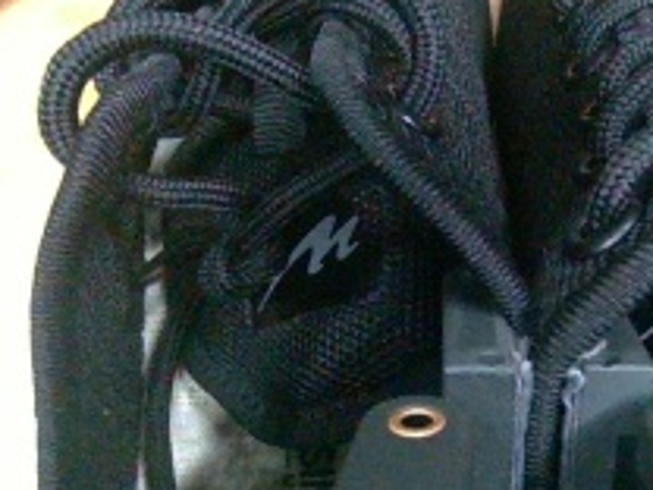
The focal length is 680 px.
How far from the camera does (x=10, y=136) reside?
230mm

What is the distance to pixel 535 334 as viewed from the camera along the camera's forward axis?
0.082 m

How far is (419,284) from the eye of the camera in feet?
0.320

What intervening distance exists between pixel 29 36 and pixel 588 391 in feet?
0.731

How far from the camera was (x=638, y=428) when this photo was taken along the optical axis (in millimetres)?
69

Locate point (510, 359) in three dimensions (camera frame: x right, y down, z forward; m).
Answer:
(0.022, 0.014, 0.078)

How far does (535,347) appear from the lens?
0.262 ft

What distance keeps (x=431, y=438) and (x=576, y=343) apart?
0.022 metres

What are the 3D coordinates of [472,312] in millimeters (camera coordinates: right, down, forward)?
(19, 9, 88)

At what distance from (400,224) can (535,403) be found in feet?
0.110

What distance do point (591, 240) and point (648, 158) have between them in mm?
13

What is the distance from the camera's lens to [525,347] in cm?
8.1

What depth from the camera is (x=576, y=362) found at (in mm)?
77

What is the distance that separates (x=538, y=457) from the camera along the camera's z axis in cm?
7.8

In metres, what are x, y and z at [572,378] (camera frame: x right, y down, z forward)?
(0.029, 0.016, 0.076)

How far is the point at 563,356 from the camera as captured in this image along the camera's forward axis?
0.077m
